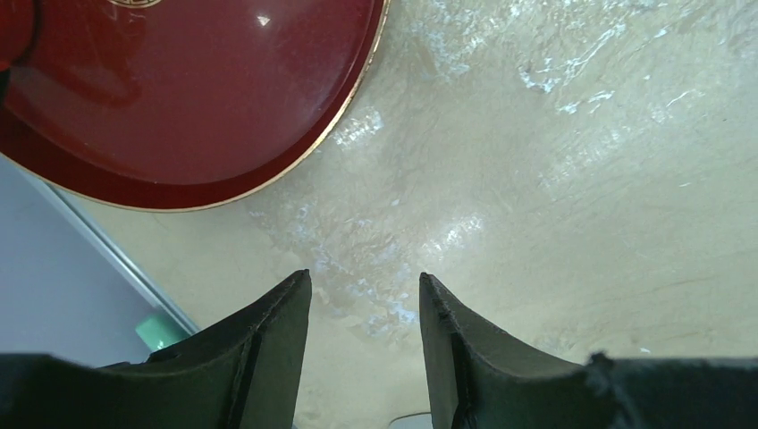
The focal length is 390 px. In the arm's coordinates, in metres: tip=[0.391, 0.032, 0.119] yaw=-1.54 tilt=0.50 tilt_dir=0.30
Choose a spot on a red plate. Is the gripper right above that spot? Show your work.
Red plate: at (177, 96)
Spot straight below the gripper: (394, 196)
Error right in the image ≈ -0.134 m
Error up in the image ≈ 0.060 m
Image right, in the arm's axes = (cos(yaw), sin(yaw)) = (cos(-1.54), sin(-1.54)) = (0.031, -1.000)
Image up, in the arm's axes = (-sin(yaw), cos(yaw)) = (1.000, 0.031)
Move = error right * image right + error up * image up = -0.134 * (0.031, -1.000) + 0.060 * (1.000, 0.031) = (0.056, 0.136) m
Target = tip + move = (0.391, 0.032) + (0.056, 0.136) = (0.447, 0.168) m
Length of the move = sqrt(0.056^2 + 0.136^2) = 0.147 m
Lined up (within 0.02 m)? 0.147 >= 0.02, so no
